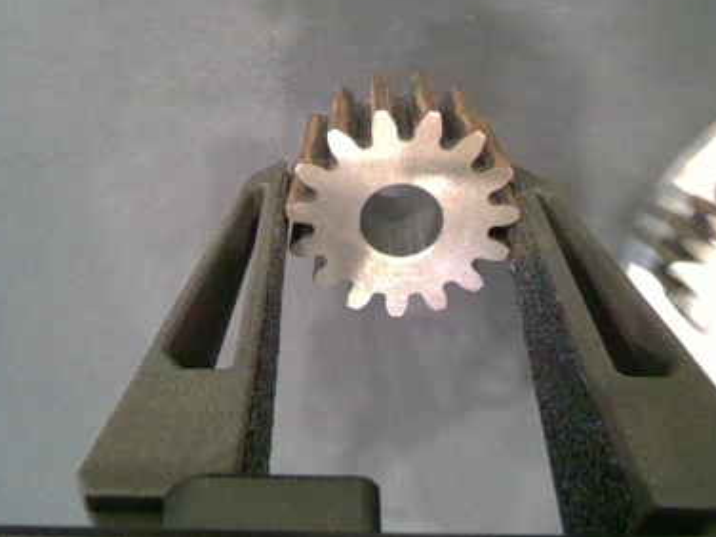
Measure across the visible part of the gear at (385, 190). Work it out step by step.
Real size ≈ 3.8 cm
Endpoints: (298, 165), (506, 226)
Size in the image = √((506 − 298)² + (226 − 165)²) = 217 px
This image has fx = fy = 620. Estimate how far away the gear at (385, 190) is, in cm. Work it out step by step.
Depth = focal length × real size / size in the image = 620 × 3.8 / 217 = 10.9 cm
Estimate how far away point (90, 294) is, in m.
0.197
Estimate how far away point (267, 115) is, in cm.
17.3
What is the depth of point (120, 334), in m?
0.203
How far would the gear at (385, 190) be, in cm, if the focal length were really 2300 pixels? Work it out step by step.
Depth = focal length × real size / size in the image = 2300 × 3.8 / 217 = 40.3 cm
